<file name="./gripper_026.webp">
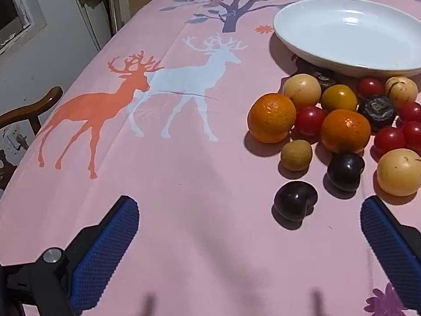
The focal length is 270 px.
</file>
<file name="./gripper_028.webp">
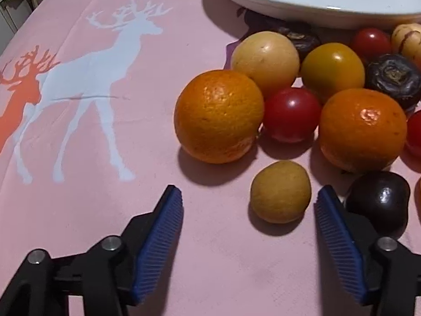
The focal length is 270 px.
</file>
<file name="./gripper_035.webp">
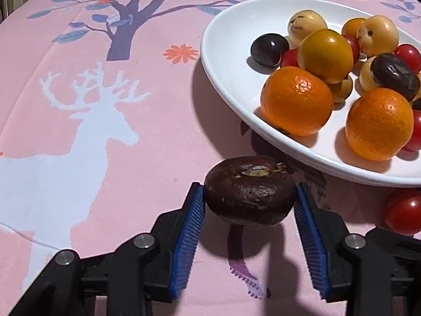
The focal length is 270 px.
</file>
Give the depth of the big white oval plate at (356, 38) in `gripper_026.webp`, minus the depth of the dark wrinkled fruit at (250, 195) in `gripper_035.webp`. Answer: 27.6 centimeters
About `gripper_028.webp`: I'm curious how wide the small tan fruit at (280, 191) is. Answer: 2.6 centimeters
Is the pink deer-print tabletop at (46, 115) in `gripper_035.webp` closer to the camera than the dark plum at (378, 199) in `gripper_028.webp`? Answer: no
